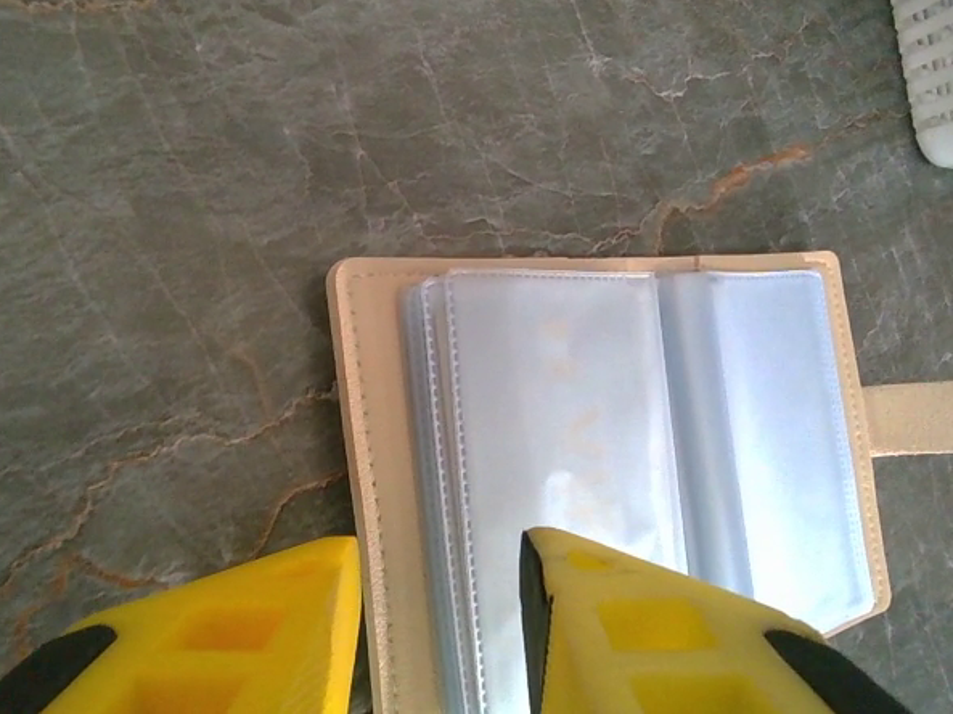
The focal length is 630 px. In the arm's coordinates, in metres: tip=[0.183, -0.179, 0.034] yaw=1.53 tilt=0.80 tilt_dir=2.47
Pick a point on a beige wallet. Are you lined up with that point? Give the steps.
Beige wallet: pixel (897, 417)
Where the gripper would land, going straight down: (391, 547)
Offset right in the image ≈ 0.169 m
Offset up in the image ≈ 0.022 m
Image right, in the arm's axes = (cos(yaw), sin(yaw)) = (cos(1.53), sin(1.53)) = (0.041, 0.999)
Image up, in the arm's axes = (-sin(yaw), cos(yaw)) = (-0.999, 0.041)
Move = offset right · image right + offset up · image up = 0.169 · (0.041, 0.999) + 0.022 · (-0.999, 0.041) = (-0.015, 0.170) m
Target = tip + move = (0.183, -0.179) + (-0.015, 0.170) = (0.168, -0.009) m
Length of the move = √((-0.015)² + 0.170²) = 0.171 m
Lined up (within 0.02 m)? 0.171 ≥ 0.02, so no
